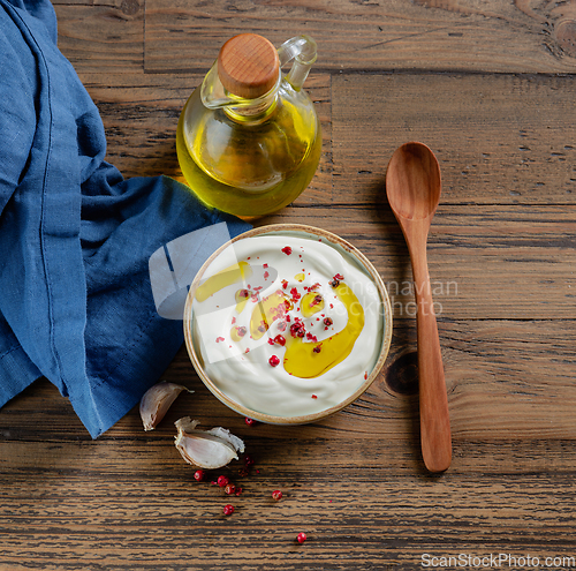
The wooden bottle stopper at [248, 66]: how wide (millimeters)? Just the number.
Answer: 29
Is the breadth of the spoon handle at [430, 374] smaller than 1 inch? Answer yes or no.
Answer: yes
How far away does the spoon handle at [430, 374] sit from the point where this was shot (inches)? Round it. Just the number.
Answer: 14
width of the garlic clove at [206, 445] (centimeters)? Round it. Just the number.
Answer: 2
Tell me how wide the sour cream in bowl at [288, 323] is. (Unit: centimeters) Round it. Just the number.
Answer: 11
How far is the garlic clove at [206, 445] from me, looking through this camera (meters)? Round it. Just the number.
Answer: 0.34
